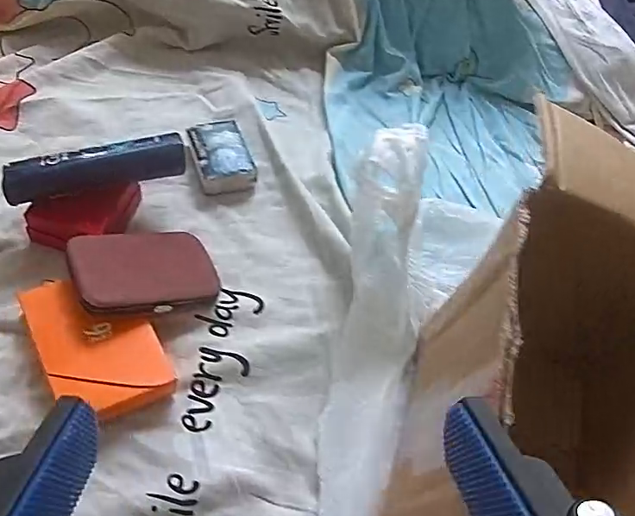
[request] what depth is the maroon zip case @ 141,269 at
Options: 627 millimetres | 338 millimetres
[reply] 338 millimetres
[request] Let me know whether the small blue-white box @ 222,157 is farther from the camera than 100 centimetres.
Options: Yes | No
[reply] No
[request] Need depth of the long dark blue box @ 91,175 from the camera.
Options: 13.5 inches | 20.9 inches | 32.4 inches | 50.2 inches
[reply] 13.5 inches
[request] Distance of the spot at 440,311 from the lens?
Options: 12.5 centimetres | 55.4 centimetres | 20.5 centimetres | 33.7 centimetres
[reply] 33.7 centimetres
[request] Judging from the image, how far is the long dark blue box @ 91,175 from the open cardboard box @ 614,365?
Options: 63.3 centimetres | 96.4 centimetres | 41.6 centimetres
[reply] 41.6 centimetres
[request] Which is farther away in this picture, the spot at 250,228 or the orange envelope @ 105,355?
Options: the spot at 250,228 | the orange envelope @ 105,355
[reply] the spot at 250,228
